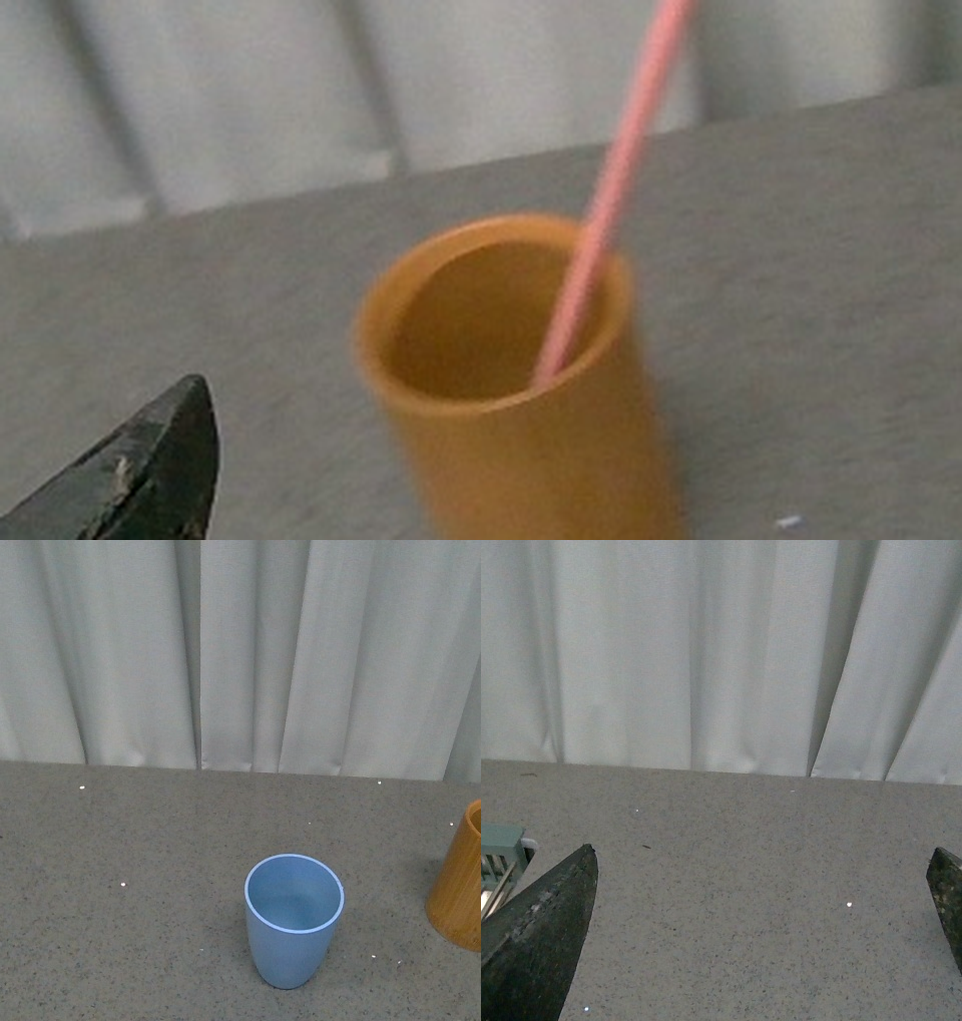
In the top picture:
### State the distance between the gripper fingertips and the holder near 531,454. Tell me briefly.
I estimate 22.5 cm.

